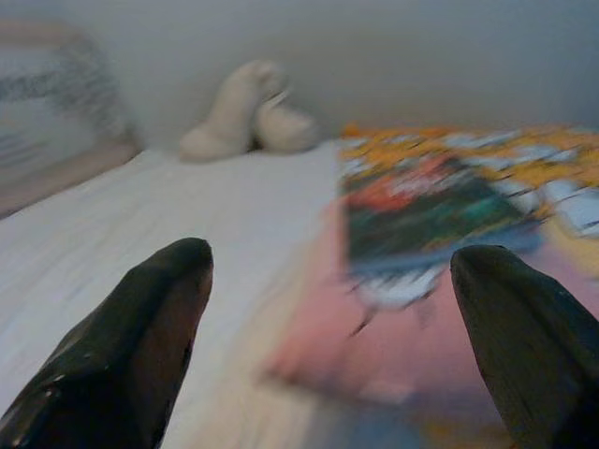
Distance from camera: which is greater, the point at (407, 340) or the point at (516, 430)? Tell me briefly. Farther: the point at (407, 340)
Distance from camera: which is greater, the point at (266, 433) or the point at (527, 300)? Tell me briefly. Farther: the point at (266, 433)
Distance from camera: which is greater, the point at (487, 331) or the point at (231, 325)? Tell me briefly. Farther: the point at (231, 325)
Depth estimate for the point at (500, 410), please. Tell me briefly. The camera is 0.080 m from the point at (500, 410).
